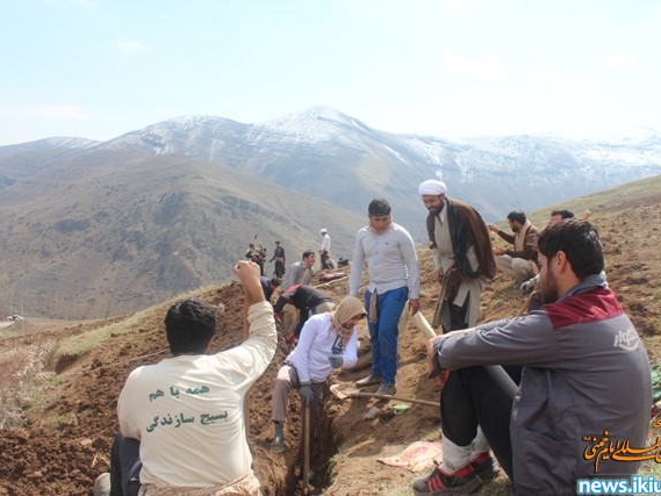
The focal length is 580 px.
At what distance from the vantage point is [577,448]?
2.36 m

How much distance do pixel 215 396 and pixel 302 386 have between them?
7.97 ft

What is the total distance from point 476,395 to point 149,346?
324 inches

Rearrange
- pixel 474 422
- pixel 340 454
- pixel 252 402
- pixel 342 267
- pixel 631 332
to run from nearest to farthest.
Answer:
pixel 631 332 < pixel 474 422 < pixel 340 454 < pixel 252 402 < pixel 342 267

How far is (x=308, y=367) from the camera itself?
5.18 metres

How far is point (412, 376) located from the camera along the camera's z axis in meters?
6.10

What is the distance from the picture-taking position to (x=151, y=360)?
908cm

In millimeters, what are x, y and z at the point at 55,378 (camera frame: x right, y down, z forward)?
(-4561, 2158, 9714)

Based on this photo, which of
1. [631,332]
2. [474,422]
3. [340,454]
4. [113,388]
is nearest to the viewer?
[631,332]

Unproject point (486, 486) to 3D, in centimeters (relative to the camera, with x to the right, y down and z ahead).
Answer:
(87, 133, 321)

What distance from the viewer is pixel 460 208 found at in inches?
211

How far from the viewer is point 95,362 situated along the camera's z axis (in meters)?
9.75

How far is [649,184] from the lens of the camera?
37.4 m

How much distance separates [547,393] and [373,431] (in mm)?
3059

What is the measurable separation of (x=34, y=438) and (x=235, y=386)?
4.00 meters

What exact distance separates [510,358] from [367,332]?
5318 millimetres

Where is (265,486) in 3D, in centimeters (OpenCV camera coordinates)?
(-53, 196, 479)

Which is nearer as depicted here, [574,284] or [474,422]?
[574,284]

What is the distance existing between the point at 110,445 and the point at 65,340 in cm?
791

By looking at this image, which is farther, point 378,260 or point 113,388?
point 113,388

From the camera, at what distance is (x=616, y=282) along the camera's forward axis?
7551 mm

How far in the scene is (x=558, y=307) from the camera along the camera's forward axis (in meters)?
2.40

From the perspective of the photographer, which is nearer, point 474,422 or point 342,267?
point 474,422
